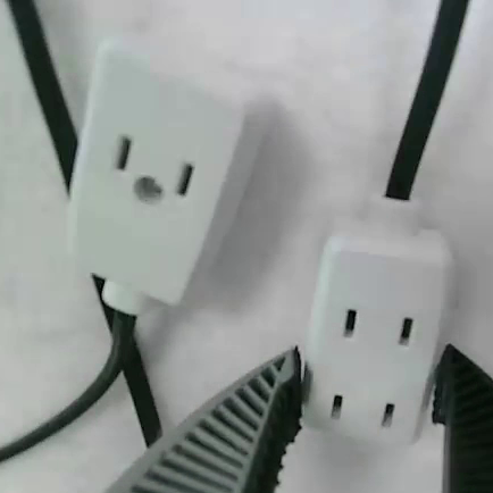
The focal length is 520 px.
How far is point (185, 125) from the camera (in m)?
0.091
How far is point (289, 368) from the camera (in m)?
0.117
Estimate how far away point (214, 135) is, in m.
0.092
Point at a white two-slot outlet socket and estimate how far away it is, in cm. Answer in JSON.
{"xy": [376, 324], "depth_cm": 11.0}
